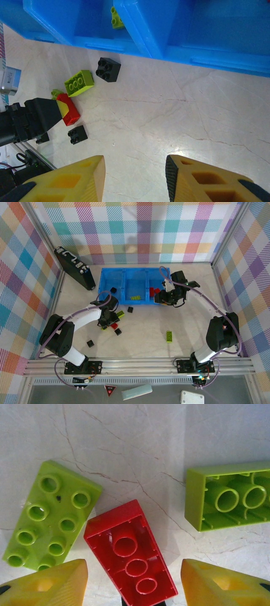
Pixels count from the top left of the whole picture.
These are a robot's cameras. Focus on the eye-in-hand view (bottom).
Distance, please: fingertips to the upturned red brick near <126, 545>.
Approx. 1.5 cm
